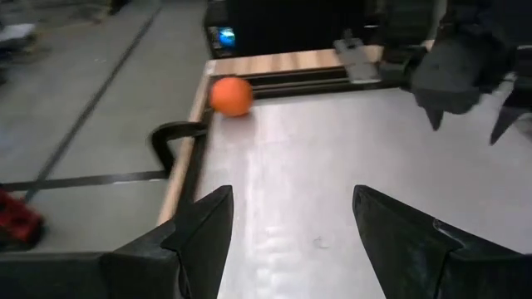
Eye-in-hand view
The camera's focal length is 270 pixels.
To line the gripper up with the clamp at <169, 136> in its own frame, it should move 17.8 centimetres to the left and 7.5 centimetres down.
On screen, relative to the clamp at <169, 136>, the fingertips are lower.
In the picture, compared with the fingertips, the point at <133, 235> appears lower.
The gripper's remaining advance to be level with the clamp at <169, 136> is 33.8 centimetres.
